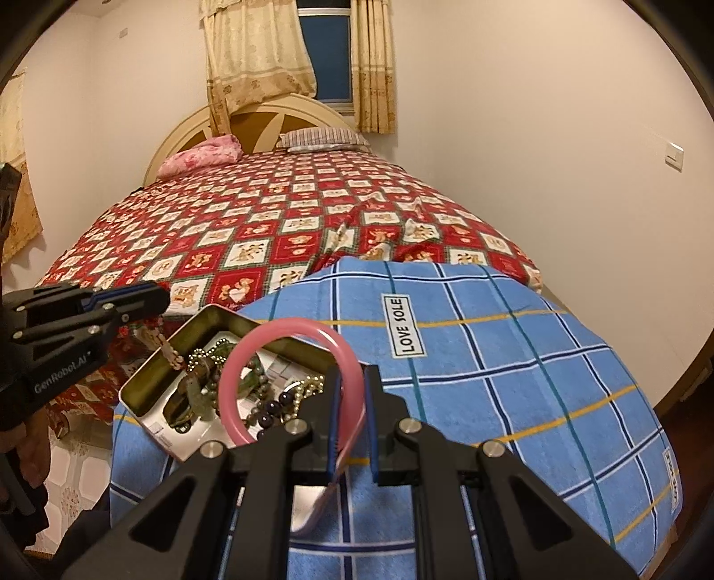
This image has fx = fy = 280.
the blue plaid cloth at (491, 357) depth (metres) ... 0.27
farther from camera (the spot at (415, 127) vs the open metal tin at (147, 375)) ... spot at (415, 127)
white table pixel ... not in view
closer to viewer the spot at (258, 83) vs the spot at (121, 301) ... spot at (121, 301)
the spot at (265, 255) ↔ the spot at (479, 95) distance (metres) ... 1.88
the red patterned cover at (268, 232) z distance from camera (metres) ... 0.53
